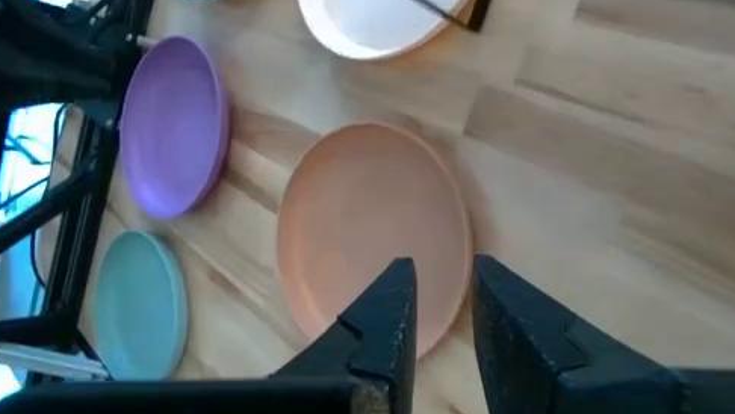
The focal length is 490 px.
camera depth of the surface at x=316, y=295 (mm)	429
the surface at x=316, y=295 / the surface at x=681, y=221 distance (mm)	283
deeper of the surface at x=586, y=98 and the surface at x=372, y=182	surface at x=372, y=182
the surface at x=681, y=221 or the surface at x=390, y=79 farther away	surface at x=390, y=79
distance from camera to the surface at x=260, y=250 (mm)	477
viewer distance to the surface at x=200, y=370 (mm)	534
